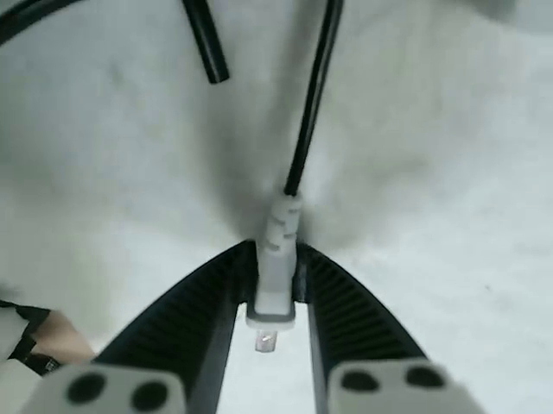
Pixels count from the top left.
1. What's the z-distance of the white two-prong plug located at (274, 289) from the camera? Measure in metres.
Maybe 0.118 metres.
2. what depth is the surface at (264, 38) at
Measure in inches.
I'd say 3.8 inches.
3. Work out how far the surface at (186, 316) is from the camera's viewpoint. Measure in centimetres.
Roughly 9.6 centimetres.
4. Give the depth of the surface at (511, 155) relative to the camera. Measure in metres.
Somewhere near 0.104 metres.
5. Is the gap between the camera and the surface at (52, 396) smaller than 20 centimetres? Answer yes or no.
Yes.
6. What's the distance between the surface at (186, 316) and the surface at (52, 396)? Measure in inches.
1.3 inches or so.
